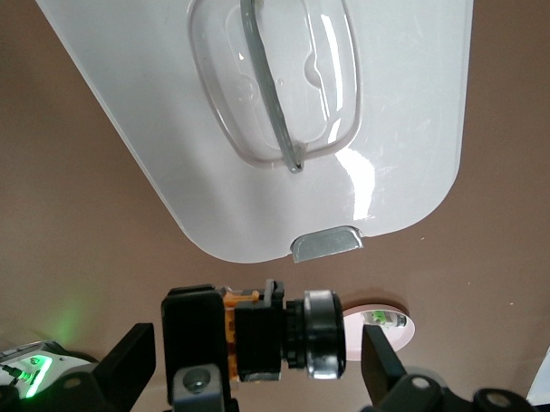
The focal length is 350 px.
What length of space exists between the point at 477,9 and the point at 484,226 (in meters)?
0.318

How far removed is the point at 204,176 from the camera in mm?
270

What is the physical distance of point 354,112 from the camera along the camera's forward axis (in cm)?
24.3

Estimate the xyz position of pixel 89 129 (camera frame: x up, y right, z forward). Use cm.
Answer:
(8.7, -21.0, 40.0)

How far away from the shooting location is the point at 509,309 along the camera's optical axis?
67.8 cm

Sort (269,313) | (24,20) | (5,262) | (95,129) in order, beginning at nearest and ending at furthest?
(269,313), (24,20), (95,129), (5,262)

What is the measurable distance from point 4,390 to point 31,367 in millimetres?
722

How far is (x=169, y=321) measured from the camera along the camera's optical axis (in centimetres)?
12.6

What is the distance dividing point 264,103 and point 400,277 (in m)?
0.464

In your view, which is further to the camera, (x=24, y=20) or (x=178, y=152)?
(x=24, y=20)

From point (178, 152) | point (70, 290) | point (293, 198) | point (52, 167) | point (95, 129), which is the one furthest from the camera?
point (70, 290)

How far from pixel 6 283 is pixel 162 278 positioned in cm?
24.3

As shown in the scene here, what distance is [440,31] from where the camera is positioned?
0.689 ft

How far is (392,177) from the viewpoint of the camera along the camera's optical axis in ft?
0.908

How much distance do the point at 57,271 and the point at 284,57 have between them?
508 millimetres

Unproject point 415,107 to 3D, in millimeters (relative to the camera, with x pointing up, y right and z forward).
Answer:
(68, 97, 240)

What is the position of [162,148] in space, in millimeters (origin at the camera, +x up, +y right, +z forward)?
(42, -81, 254)

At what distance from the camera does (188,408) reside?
112 millimetres

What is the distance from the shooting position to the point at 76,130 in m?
0.400

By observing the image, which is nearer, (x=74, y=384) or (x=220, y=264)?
(x=74, y=384)

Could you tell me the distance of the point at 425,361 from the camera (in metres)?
0.798

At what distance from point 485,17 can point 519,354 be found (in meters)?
0.794

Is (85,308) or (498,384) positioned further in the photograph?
(498,384)
